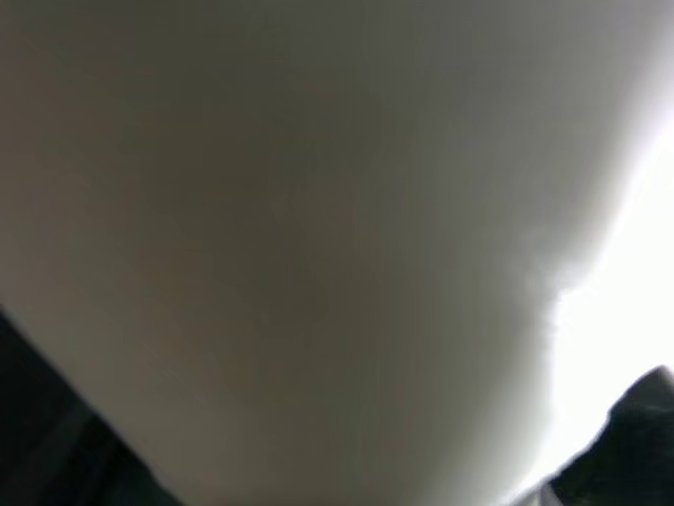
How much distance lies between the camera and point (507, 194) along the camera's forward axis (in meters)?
0.077

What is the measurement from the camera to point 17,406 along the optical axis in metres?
0.064

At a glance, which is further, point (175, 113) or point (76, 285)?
point (76, 285)

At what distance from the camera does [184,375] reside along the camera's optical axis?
62 millimetres

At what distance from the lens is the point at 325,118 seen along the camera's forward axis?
0.242 ft

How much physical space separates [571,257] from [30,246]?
0.088 metres

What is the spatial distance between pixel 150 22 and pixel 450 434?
7.0 centimetres

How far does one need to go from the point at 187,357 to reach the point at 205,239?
0.018 metres

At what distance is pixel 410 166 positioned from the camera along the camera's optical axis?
2.95 inches

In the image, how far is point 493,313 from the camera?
0.209 ft

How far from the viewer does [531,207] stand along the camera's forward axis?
7.8 cm

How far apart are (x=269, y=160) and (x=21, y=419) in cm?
5.4

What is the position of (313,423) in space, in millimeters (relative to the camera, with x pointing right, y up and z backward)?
(-4, -24, -61)

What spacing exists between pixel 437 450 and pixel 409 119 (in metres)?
0.053

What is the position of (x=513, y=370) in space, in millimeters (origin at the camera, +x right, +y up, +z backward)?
(26, -18, -65)

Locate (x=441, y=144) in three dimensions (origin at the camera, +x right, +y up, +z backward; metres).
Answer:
(0.018, 0.019, -0.075)

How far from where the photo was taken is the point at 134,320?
0.349ft

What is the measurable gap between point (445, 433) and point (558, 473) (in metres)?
0.032

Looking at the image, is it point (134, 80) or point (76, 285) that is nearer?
point (134, 80)

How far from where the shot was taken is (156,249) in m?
0.062

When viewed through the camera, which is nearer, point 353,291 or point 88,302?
point 353,291
